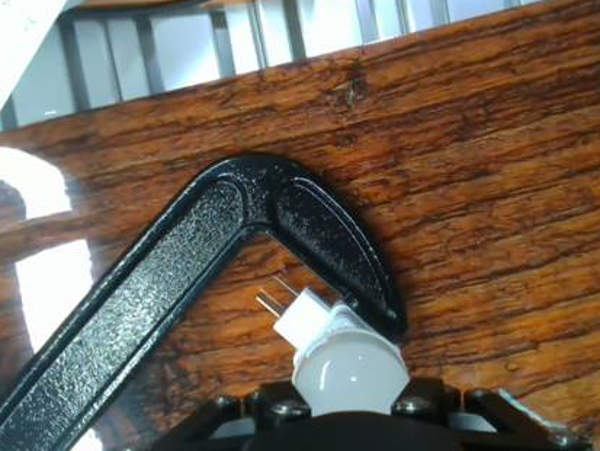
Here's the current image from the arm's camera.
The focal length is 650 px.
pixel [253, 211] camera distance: 351 mm
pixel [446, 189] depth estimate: 356 mm
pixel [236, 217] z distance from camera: 352 mm
